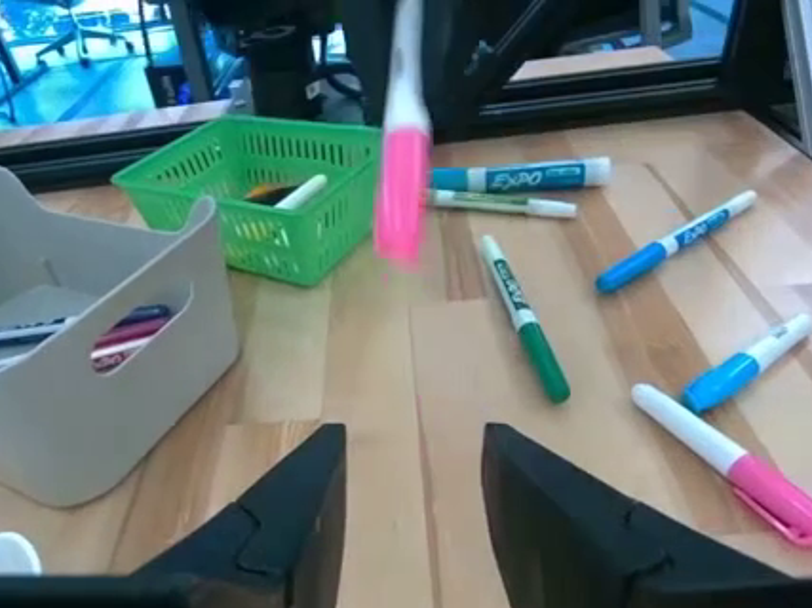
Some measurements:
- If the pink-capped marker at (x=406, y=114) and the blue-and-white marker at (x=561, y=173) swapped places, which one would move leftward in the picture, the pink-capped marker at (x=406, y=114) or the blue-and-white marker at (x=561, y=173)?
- The blue-and-white marker
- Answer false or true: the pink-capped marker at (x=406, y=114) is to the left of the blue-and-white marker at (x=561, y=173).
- True
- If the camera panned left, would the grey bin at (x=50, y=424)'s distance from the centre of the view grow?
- No
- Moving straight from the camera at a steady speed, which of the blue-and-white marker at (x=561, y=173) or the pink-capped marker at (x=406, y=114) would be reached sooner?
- The pink-capped marker
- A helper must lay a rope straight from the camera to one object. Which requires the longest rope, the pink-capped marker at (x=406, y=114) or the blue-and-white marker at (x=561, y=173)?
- The blue-and-white marker
